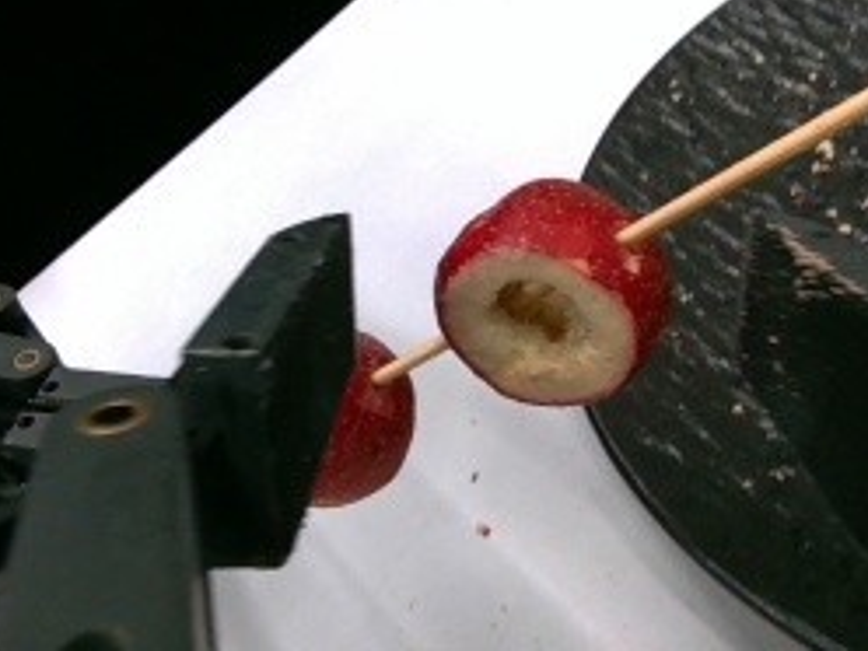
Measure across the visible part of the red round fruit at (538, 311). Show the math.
Actual size ≈ 3.1 cm
Edges: (478, 372), (631, 218)
Size in the image = √((631 - 478)² + (372 - 218)²) = 217 px
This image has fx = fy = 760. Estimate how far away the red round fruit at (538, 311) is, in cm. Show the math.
Depth = focal length · actual size / size in the image = 760 · 3.1 / 217 = 10.9 cm
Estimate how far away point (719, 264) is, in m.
0.172
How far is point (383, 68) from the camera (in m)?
0.386
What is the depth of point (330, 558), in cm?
19.0
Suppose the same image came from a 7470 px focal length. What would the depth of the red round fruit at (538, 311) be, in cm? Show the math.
Depth = focal length · actual size / size in the image = 7470 · 3.1 / 217 = 106.7 cm
